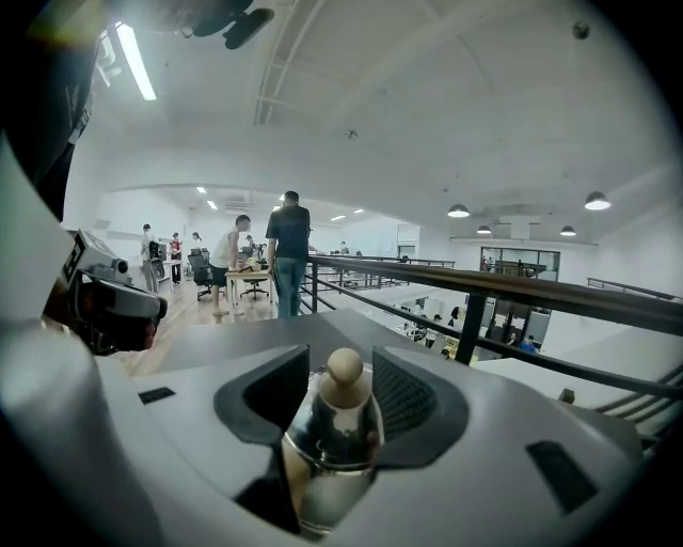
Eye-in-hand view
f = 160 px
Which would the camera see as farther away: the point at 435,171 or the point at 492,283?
The point at 435,171 sits farther back.
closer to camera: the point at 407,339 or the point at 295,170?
the point at 407,339
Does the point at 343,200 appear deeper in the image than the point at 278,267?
Yes.
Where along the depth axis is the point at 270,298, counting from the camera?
Approximately 323 centimeters.
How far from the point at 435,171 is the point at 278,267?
It comes to 390 centimeters.
